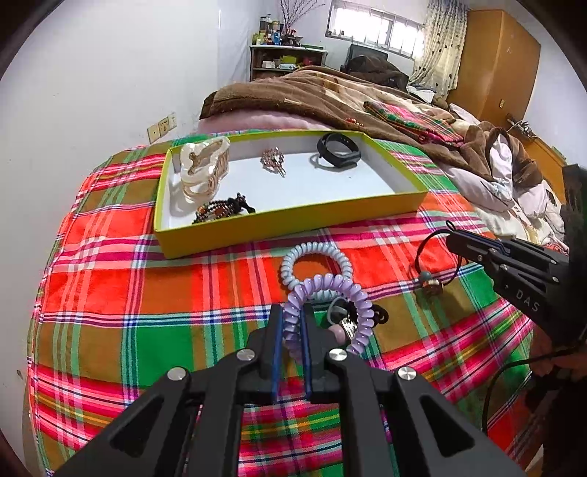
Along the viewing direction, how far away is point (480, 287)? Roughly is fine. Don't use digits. eighteen centimetres
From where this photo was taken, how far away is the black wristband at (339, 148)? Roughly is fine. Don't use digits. thirty-one centimetres
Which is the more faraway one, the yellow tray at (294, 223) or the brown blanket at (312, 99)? the brown blanket
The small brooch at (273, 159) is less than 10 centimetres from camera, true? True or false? false
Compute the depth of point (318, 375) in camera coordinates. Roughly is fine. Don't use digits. seven centimetres
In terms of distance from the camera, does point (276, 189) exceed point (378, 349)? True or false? true
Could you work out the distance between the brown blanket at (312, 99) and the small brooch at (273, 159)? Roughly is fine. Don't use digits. thirty-seven centimetres
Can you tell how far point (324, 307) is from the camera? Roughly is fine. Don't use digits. sixteen centimetres
